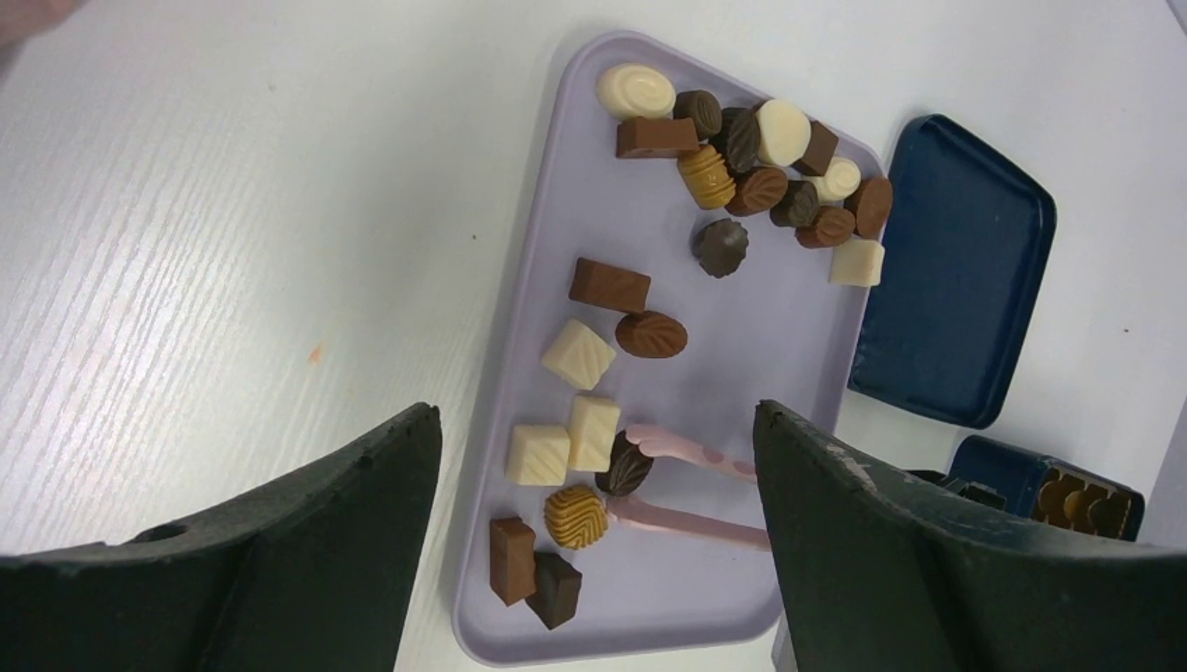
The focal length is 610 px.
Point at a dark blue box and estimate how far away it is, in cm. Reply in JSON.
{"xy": [1065, 496], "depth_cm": 45.6}
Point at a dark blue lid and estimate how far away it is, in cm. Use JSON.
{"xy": [952, 280], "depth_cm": 42.4}
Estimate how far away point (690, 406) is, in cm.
33.2
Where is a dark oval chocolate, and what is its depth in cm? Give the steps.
Position in the image: (624, 469)
Endpoints: (610, 494), (637, 445)
Span in the image = sqrt((637 - 610)^2 + (494 - 445)^2) = 56 px
Actual span: about 2.8 cm
Distance from the camera = focal length * actual span / span in the image = 610 * 2.8 / 56 = 30.5 cm
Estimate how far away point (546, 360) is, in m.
0.28
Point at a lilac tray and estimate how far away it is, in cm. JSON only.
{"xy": [784, 364], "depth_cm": 36.0}
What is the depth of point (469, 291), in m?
0.27
